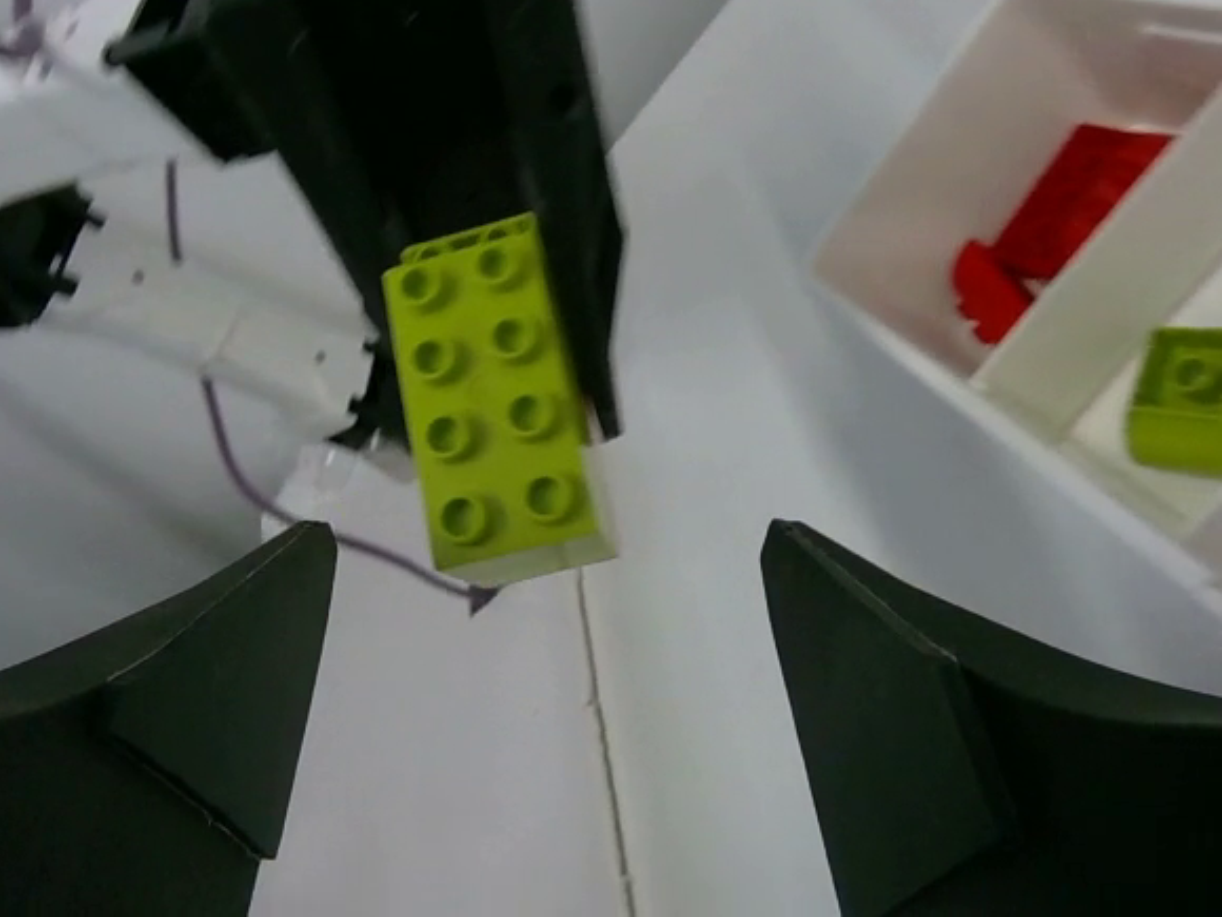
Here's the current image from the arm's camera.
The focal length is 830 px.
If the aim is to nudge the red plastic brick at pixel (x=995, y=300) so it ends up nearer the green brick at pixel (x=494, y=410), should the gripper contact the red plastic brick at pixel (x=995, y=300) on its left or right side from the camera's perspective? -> Right
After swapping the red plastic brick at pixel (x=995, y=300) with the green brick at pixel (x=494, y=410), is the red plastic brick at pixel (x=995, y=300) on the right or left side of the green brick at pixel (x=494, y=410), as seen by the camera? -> Left
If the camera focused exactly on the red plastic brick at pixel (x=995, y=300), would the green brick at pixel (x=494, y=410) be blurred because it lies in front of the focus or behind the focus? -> In front of the focus
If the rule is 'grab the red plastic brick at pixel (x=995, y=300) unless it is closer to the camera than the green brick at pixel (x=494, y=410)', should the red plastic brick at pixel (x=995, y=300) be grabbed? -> Yes
